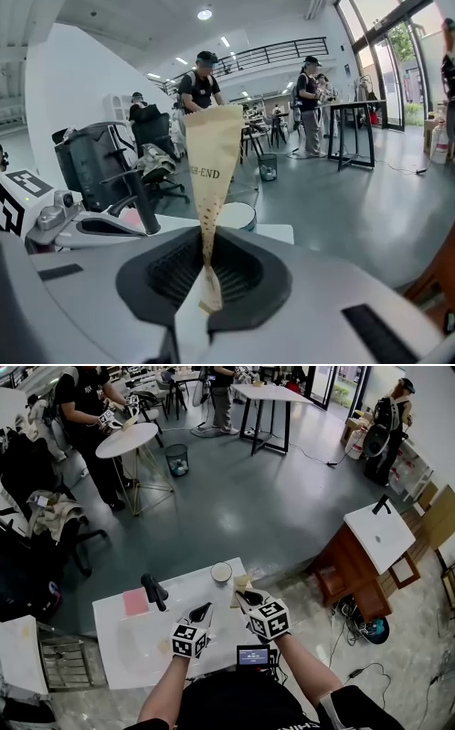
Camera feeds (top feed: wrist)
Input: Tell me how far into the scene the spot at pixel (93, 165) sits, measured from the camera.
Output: 0.99m
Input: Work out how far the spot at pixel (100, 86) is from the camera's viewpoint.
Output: 1.67m
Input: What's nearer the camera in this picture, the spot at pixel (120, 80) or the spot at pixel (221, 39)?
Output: The spot at pixel (120, 80)
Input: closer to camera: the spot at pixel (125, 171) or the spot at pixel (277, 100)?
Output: The spot at pixel (125, 171)
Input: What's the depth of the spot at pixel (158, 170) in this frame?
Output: 1.14m
